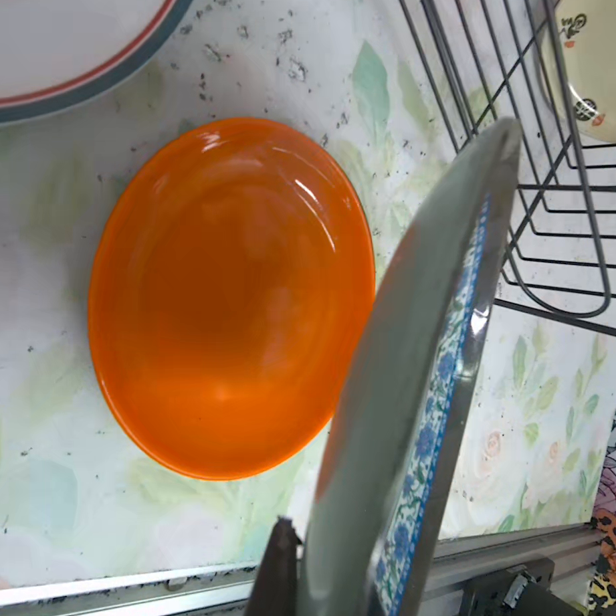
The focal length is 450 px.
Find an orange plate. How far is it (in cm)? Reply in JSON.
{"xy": [233, 265], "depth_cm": 20.7}
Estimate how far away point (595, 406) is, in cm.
59.5
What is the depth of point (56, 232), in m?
0.170
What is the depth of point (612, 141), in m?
0.394
